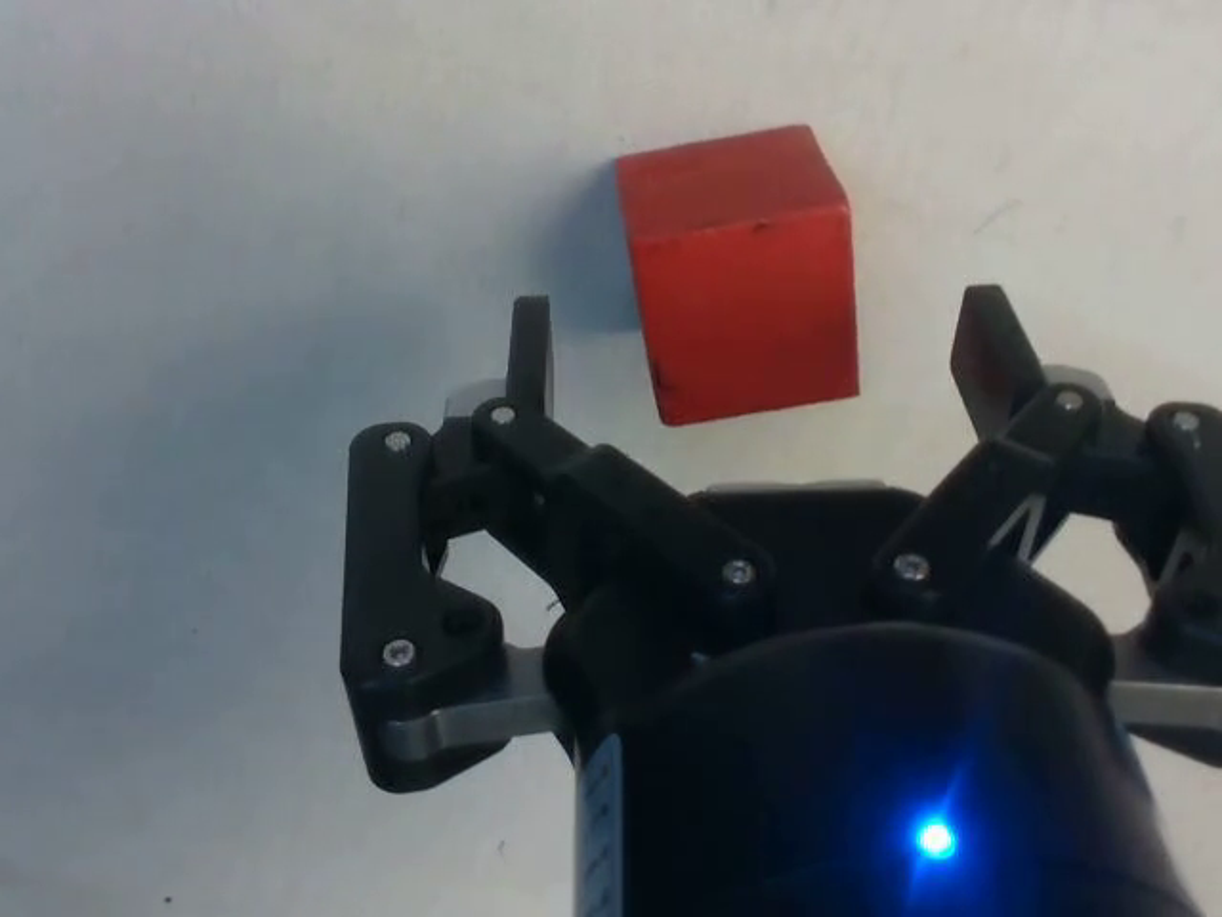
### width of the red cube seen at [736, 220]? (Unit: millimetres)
48 mm

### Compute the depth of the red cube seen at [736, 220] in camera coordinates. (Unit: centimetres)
25.4 cm

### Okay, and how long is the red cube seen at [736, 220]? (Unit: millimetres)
69 mm

